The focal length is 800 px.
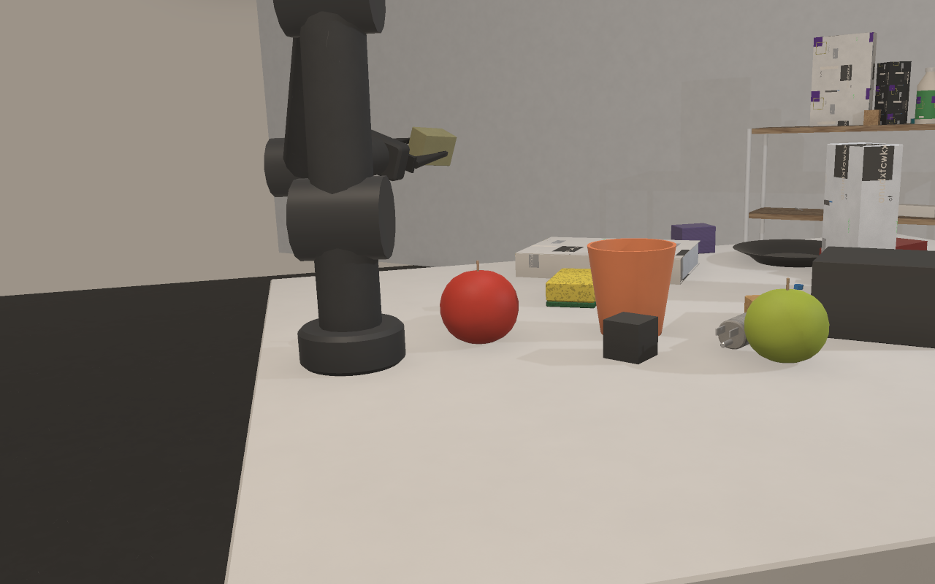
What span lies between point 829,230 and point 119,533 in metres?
1.790

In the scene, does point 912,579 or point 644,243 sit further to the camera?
point 644,243

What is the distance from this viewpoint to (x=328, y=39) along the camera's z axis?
654 mm

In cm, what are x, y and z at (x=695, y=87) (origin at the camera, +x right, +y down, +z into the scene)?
(119.2, -107.0, 417.3)

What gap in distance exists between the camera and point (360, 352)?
0.681 m

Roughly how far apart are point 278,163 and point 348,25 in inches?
12.96

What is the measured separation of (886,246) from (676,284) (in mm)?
242

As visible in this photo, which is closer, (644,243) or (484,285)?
(484,285)

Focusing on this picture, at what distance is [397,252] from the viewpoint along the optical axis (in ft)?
18.459

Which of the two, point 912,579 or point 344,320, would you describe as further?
point 344,320

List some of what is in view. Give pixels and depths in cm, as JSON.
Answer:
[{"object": "block", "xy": [696, 233], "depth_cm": 120.4}, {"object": "sponge", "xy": [570, 289], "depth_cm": 89.7}]

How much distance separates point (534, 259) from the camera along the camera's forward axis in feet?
3.526

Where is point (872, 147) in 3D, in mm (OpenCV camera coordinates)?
(418, -150, 825)

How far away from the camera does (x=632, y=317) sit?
707mm

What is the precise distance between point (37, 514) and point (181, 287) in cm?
314.3

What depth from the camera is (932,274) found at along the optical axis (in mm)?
688

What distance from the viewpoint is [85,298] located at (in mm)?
4851

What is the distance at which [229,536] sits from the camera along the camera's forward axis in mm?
1941
